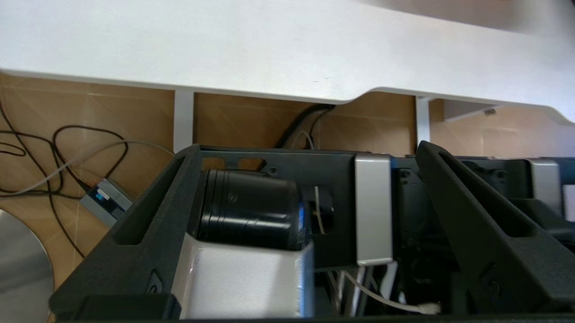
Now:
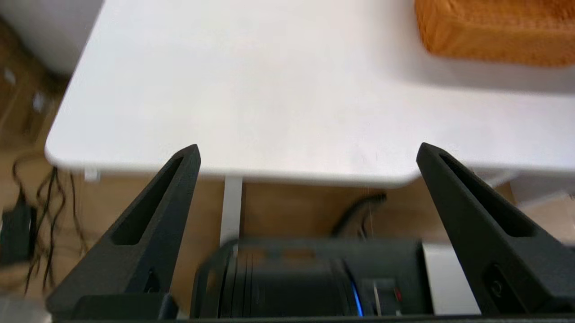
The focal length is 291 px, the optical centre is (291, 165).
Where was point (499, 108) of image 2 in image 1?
[442, 36]
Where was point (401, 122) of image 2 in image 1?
[353, 44]
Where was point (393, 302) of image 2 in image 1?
[327, 200]
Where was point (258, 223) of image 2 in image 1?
[210, 126]
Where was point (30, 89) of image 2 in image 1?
out of view
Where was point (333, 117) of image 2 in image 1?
[289, 34]
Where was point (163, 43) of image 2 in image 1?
out of view
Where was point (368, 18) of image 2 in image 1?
out of view
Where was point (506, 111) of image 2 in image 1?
[446, 40]
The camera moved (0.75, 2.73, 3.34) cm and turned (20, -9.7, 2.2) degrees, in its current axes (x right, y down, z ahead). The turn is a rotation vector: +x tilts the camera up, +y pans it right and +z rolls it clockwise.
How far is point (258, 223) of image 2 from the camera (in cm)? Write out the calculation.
Match in image 1: (210, 126)
Lens distortion: small
With the camera's turn undone = (210, 126) rotated by (-20, 9.7, -2.2) degrees = (261, 231)
Disparity in y = 231 − 223 = 8 px, too small to triangulate
Estimated depth ≈ 83.7 cm
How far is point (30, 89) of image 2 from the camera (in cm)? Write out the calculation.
Match in image 1: out of view, so can't triangulate
Estimated depth ≈ 91.9 cm
